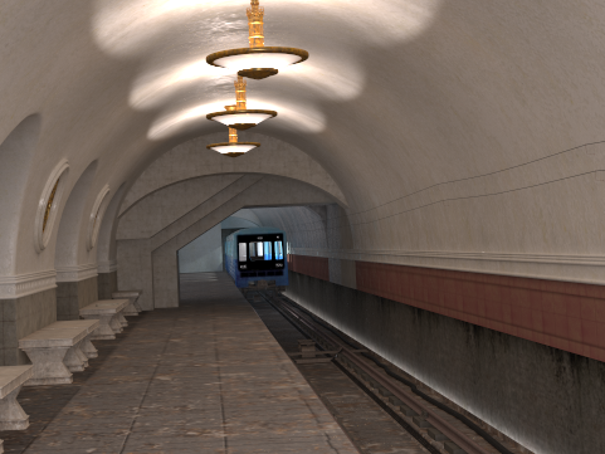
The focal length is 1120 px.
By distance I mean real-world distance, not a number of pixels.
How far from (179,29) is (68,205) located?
21.7ft

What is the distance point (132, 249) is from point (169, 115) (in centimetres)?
797

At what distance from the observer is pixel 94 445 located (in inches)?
334

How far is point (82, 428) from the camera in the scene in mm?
9341

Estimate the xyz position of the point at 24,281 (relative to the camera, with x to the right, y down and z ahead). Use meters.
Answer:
(-3.22, 0.63, 12.86)

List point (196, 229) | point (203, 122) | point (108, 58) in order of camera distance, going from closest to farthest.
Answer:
point (108, 58) → point (203, 122) → point (196, 229)

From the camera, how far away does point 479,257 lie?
1418 cm

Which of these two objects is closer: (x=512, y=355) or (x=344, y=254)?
(x=512, y=355)

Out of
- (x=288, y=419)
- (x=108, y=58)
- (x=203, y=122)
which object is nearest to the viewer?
(x=288, y=419)

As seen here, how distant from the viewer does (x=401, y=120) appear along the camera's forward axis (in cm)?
1528

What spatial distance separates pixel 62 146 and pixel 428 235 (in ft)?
20.9

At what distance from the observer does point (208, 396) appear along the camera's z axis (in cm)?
1097

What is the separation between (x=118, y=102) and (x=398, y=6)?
5188 millimetres

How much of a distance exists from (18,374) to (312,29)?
19.0ft

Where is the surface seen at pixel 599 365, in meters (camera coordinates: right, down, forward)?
(2.71, 1.25, 10.48)

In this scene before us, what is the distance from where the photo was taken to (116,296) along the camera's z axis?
2464 cm

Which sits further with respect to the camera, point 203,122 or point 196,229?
point 196,229

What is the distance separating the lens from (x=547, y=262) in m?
11.4

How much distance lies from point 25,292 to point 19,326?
0.61 m

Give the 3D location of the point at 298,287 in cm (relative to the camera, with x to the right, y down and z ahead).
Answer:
(-16, 234, 4406)

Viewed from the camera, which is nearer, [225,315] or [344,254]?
[225,315]

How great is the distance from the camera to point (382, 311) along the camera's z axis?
23.1 meters

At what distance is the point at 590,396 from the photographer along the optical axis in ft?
35.4
